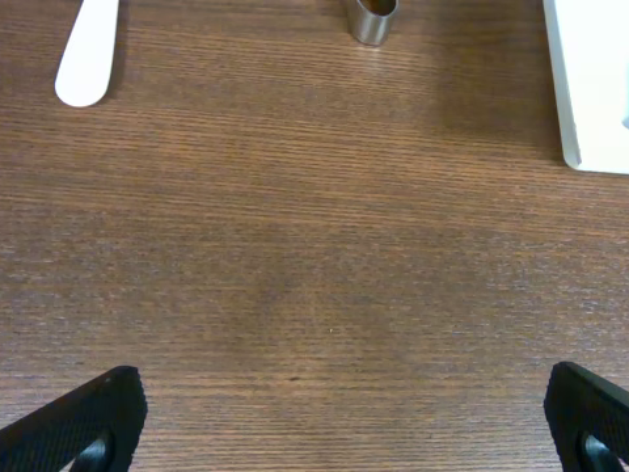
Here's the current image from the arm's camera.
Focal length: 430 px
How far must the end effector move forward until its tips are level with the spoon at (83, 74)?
about 13.4 cm

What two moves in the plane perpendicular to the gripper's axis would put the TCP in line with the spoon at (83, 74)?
12.0 cm to the left, then 5.5 cm up

